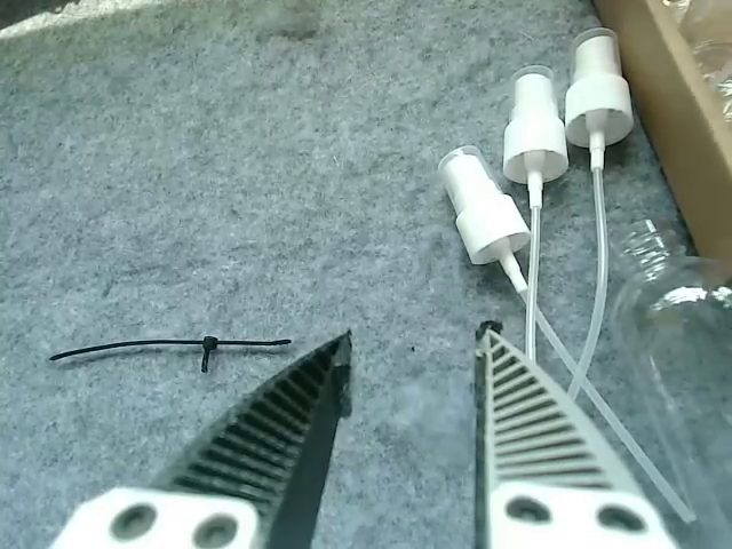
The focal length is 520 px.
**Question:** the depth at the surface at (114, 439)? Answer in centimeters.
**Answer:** 20.9 centimeters

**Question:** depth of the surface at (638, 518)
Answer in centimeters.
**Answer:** 7.1 centimeters

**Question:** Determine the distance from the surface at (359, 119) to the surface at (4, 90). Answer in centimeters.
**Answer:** 21.8 centimeters

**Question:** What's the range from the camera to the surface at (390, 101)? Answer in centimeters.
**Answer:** 22.8 centimeters

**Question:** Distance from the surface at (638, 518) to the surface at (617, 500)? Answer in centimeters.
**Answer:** 0.3 centimeters

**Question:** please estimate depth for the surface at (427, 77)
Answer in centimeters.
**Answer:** 22.8 centimeters

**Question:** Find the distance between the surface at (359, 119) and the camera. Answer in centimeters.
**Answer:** 22.9 centimeters

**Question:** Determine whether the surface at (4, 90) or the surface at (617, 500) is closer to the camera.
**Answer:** The surface at (617, 500)

